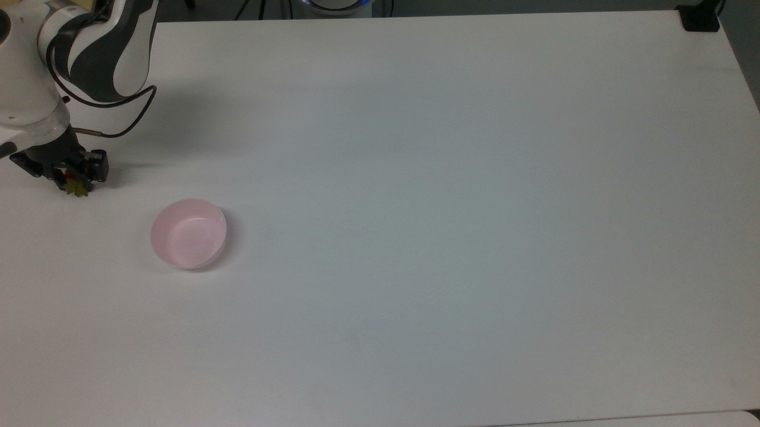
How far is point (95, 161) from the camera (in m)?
0.84
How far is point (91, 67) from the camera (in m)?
0.66
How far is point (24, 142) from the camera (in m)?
0.72
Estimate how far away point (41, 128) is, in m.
0.72
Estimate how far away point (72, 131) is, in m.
0.79
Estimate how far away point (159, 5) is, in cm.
70.5
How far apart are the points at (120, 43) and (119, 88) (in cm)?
5.6
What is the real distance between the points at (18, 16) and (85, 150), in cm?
24.5
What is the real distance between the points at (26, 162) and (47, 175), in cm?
3.6
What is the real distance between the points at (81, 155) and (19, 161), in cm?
9.6
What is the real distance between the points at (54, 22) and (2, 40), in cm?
7.7
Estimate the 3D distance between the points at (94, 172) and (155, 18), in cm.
29.5
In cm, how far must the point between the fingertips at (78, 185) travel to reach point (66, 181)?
2.0
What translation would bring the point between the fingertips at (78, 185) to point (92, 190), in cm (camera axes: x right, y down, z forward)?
2.6, 0.7, -0.3
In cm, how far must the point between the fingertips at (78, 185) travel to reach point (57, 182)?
3.6
